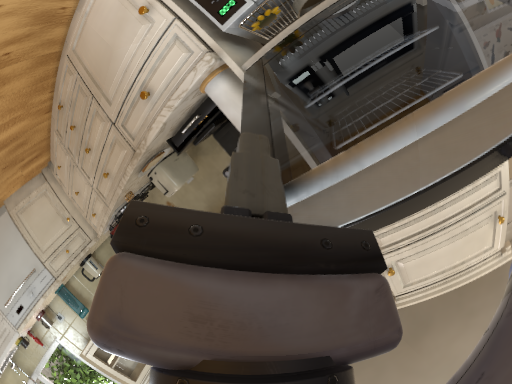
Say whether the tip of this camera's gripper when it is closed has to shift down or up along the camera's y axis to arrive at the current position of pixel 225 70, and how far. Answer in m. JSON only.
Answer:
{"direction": "up", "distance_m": 0.307}

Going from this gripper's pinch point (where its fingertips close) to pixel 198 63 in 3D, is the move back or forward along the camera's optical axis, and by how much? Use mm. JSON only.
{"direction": "forward", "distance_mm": 298}

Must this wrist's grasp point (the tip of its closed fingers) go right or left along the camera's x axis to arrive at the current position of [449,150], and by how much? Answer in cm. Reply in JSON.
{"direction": "right", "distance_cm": 12.8}

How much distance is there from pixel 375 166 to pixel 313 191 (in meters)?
0.06

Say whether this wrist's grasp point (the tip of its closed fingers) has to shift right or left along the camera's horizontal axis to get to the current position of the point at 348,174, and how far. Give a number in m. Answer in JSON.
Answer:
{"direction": "right", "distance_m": 0.055}

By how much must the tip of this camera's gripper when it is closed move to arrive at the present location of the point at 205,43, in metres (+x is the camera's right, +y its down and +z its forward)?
(-0.132, -0.368, 0.302)

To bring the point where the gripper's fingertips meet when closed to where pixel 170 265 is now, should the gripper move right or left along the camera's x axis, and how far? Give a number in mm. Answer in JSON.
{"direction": "left", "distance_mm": 20}

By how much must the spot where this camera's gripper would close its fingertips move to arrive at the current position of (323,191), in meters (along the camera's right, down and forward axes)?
(0.056, 0.030, 0.008)

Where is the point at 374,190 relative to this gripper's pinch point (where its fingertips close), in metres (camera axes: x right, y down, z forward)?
(0.084, 0.029, -0.024)

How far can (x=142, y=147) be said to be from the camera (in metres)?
0.66

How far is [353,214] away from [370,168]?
36 mm

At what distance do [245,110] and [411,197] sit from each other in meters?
0.30

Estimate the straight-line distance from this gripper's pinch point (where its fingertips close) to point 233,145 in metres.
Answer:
0.77

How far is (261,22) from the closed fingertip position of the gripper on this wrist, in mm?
492

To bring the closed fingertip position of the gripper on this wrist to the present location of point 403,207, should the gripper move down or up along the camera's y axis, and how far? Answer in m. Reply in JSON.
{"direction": "down", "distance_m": 0.041}

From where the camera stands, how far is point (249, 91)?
368 mm

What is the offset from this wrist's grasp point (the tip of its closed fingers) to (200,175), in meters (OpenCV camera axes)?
(-0.391, -0.087, 1.300)

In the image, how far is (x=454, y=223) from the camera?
46.7 centimetres

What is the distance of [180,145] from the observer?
82.7cm

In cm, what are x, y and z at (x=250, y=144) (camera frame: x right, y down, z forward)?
(-0.3, -2.9, 12.7)
